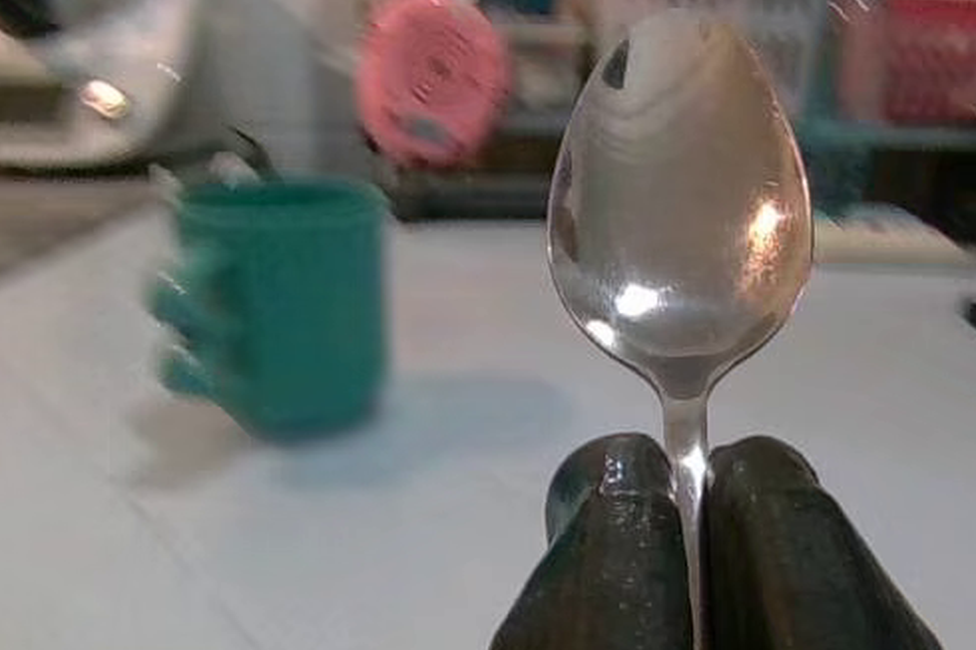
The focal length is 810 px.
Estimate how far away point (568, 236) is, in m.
0.126
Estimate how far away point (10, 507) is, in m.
0.287
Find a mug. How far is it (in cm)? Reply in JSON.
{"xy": [287, 300], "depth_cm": 29.5}
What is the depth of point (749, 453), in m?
0.090
